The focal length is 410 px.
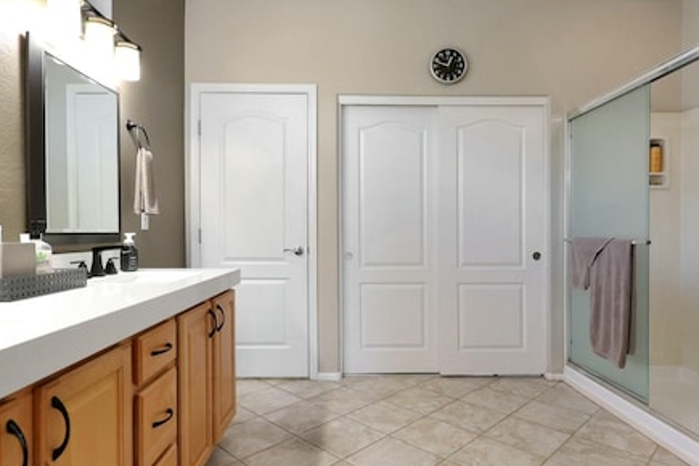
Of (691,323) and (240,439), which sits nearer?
(240,439)

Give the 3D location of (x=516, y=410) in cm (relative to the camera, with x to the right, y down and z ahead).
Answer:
(97, 104, 240)

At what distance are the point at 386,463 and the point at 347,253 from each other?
1438mm

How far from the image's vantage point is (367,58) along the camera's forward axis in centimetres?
287

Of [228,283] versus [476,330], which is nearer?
[228,283]

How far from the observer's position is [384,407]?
2439mm

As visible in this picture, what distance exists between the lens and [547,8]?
2895mm

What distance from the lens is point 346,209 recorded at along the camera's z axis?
2.95m

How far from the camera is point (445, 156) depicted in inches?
115

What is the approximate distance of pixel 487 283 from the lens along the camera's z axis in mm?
2952

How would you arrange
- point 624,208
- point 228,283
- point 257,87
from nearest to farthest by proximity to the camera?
point 228,283 < point 624,208 < point 257,87

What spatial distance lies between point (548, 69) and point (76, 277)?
3095 millimetres

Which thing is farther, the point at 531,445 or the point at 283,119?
the point at 283,119

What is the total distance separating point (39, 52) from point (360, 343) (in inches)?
95.4

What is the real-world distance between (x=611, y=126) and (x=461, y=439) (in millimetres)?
2033

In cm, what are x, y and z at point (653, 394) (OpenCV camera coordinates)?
(174, 92, 236)

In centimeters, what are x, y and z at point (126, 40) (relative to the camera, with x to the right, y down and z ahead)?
(-106, -91, 192)

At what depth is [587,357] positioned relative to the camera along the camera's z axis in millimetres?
2717

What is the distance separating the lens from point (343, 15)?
2.85 metres

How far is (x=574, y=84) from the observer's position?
2.92m

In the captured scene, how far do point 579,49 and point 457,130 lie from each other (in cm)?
104

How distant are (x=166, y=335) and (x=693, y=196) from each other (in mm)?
3256

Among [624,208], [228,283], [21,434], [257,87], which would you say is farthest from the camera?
[257,87]
